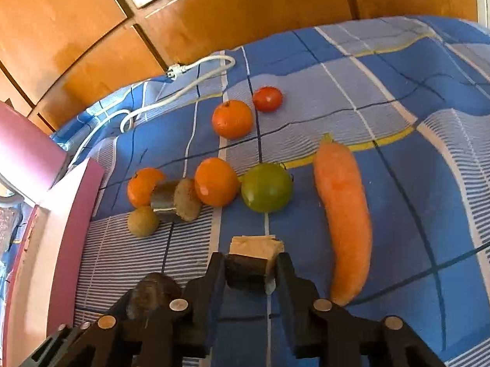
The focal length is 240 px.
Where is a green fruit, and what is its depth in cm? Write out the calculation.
Location: (266, 184)
Opposite edges: (241, 187), (292, 187)
Span in pixels = 292 - 241 = 51 px
True span ≈ 3.3 cm
Depth = focal length × true span / span in pixels = 240 × 3.3 / 51 = 15.5 cm
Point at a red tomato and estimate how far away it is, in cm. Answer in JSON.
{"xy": [266, 98], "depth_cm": 22.2}
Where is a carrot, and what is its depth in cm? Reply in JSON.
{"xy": [336, 170], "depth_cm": 13.3}
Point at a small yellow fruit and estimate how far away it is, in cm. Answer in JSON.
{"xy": [143, 221], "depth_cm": 18.1}
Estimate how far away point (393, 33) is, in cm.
25.1
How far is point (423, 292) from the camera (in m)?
0.087
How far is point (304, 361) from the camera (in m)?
0.096
